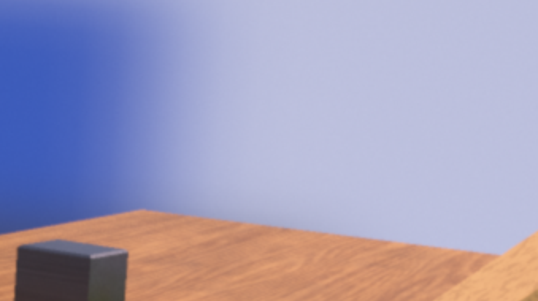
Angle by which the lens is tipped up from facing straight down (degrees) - 87 deg
